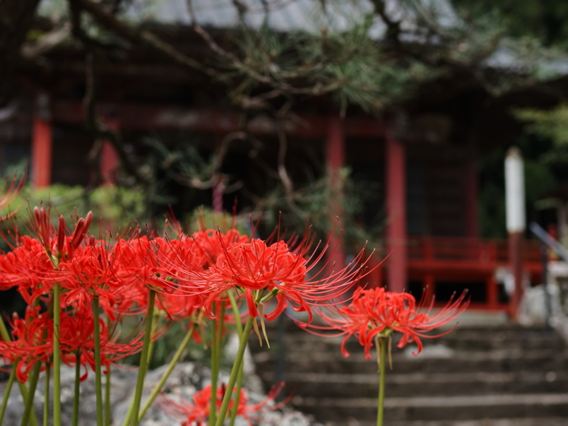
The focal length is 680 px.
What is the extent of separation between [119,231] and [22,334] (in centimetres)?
26

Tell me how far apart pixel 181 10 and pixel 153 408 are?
8726 mm

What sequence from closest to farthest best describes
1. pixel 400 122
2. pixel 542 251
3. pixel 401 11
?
pixel 401 11 → pixel 542 251 → pixel 400 122

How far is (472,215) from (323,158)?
293 cm

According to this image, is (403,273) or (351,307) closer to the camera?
(351,307)

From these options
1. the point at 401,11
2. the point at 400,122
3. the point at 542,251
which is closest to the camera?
the point at 401,11

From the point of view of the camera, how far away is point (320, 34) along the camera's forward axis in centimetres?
269

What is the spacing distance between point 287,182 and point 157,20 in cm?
266

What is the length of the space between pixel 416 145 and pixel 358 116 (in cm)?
178

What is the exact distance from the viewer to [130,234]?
1236 mm

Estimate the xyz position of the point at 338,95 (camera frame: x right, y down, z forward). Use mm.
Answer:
(230, -501, 2895)

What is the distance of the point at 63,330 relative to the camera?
3.40ft

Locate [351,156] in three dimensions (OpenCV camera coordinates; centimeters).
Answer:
(106, -88, 1065)

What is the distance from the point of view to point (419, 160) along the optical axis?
11.1 metres

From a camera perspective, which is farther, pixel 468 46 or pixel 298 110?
pixel 298 110

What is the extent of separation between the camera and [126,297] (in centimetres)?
113

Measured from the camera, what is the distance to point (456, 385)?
570cm

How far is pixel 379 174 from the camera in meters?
11.2

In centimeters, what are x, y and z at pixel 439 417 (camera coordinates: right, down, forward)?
(121, 160, 527)

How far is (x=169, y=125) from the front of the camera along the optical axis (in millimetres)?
8750

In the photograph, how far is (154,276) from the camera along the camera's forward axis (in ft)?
3.09

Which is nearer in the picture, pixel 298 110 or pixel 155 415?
pixel 155 415

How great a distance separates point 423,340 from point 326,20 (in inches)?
168
